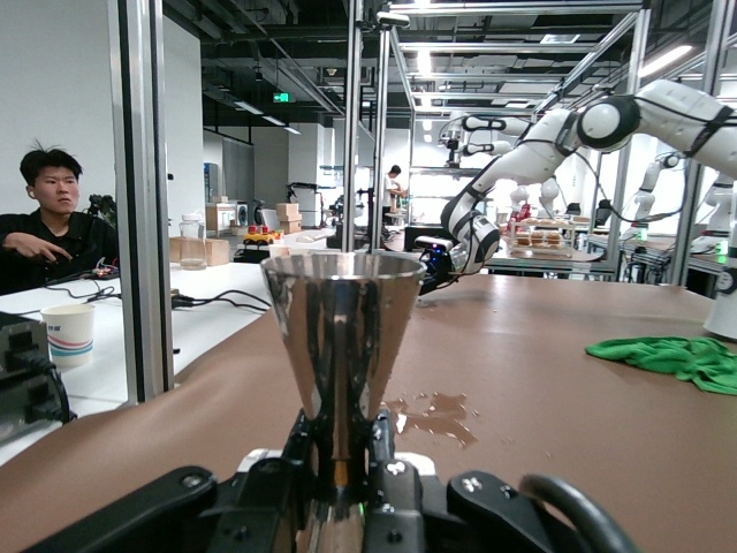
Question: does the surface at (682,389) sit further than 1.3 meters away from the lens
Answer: No.

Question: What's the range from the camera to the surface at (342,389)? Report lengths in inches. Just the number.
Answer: 4.6

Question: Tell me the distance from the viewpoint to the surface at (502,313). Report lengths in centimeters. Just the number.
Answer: 106.2

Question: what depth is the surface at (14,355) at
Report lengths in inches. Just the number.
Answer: 18.2

